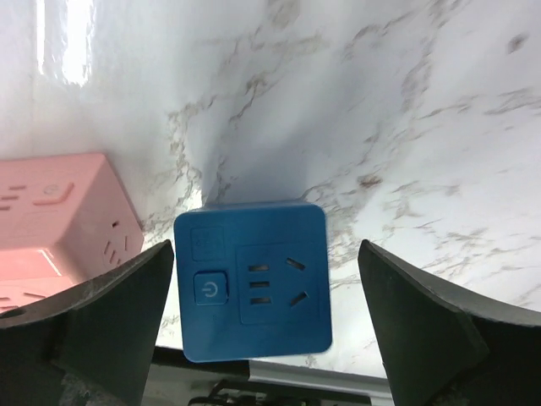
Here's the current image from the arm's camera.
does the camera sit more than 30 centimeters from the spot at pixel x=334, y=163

no

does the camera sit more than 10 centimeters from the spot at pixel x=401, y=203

yes

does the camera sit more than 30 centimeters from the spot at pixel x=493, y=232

no

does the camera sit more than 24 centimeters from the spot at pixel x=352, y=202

no

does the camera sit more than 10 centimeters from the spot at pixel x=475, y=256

yes

